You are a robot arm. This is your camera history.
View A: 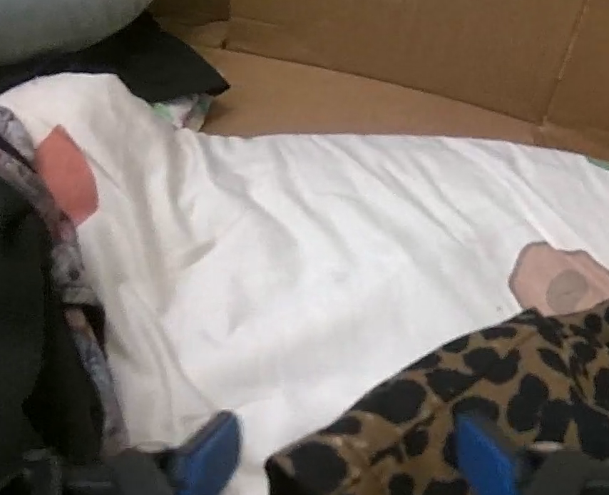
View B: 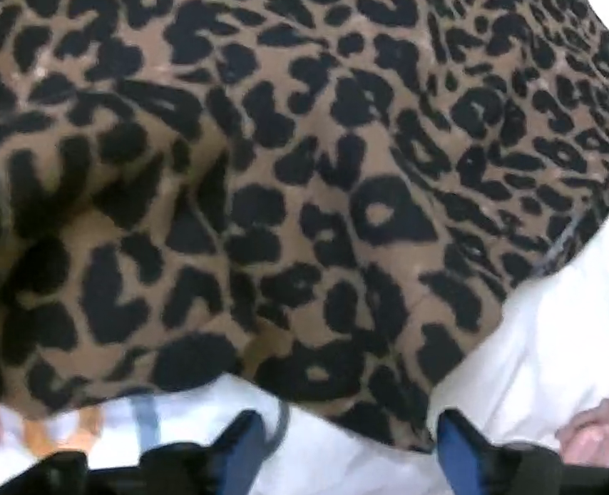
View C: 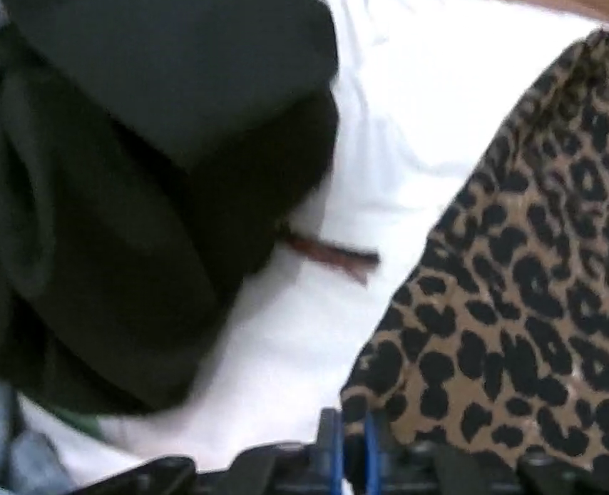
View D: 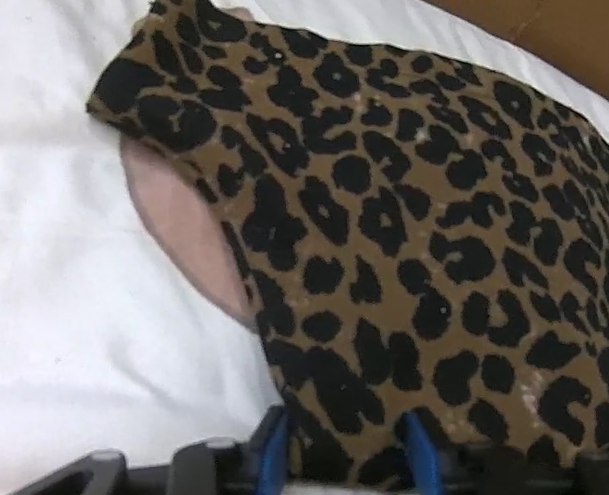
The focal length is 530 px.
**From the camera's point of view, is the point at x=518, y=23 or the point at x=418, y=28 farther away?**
The point at x=518, y=23

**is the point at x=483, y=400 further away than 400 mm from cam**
Nope

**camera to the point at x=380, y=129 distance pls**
208 mm

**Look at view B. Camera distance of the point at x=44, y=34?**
164 mm

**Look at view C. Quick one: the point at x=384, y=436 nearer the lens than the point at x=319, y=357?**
Yep

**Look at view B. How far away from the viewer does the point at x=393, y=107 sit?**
217 mm

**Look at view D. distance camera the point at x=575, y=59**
403 mm

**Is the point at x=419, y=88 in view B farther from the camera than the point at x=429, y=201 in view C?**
Nope

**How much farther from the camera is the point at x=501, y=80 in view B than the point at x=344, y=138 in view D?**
46 mm

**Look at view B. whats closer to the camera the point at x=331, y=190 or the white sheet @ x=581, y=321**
The point at x=331, y=190

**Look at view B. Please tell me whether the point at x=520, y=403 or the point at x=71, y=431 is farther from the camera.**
The point at x=520, y=403

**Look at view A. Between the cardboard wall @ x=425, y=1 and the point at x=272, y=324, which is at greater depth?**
The cardboard wall @ x=425, y=1

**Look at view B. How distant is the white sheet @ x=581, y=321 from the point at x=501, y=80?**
144 mm

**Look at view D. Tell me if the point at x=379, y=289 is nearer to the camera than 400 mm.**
Yep

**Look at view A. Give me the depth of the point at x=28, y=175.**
195 mm

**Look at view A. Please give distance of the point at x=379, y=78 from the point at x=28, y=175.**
331 mm

